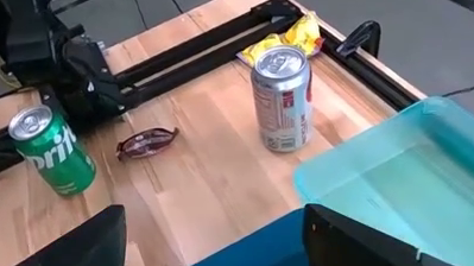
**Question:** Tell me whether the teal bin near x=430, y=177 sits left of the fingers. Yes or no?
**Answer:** No.

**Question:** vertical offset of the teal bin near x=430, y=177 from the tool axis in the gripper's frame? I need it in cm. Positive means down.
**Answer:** 11.5

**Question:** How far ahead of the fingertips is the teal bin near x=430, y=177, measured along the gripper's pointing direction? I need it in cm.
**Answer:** 28.8

